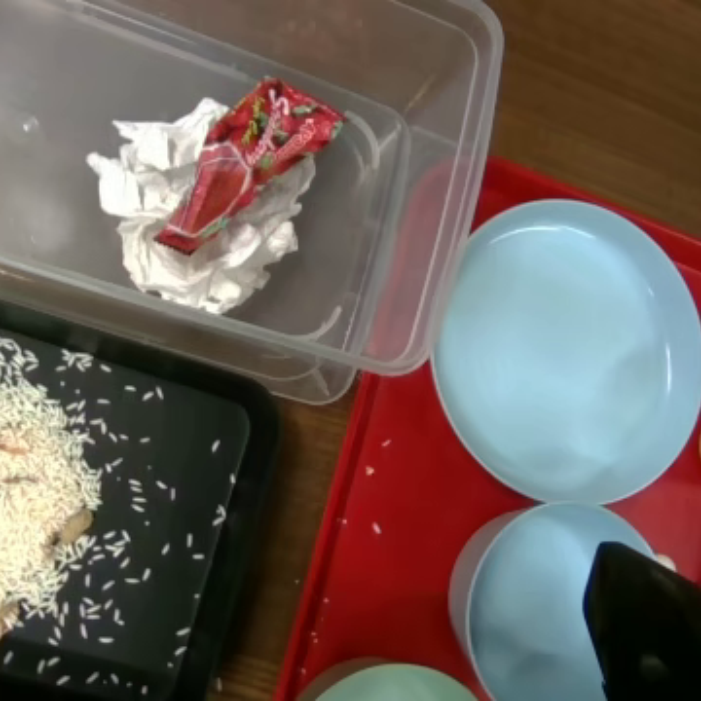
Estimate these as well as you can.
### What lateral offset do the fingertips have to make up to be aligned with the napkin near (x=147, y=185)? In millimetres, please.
left: 69 mm

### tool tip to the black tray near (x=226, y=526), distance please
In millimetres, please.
~253 mm

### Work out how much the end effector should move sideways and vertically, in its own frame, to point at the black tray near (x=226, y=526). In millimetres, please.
left: 32 mm; down: 161 mm

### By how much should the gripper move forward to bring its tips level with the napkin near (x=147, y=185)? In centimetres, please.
~24.7 cm

